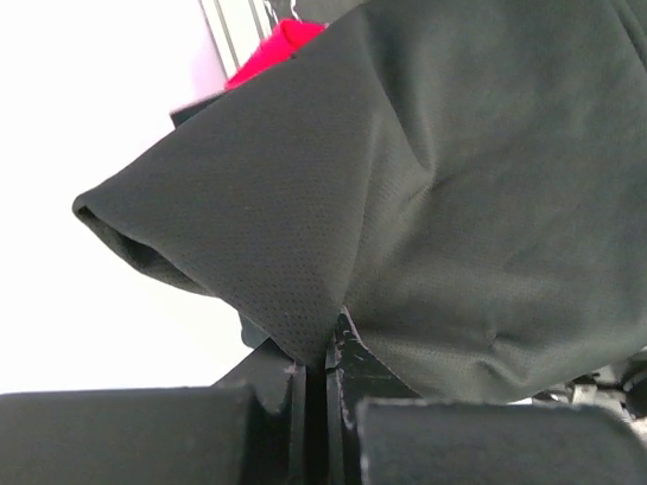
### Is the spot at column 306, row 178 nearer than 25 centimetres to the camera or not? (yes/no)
Yes

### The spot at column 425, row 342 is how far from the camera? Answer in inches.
7

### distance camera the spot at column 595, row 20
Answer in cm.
22

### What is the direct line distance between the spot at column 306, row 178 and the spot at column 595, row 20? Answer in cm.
18

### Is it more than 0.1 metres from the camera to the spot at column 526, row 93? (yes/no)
Yes

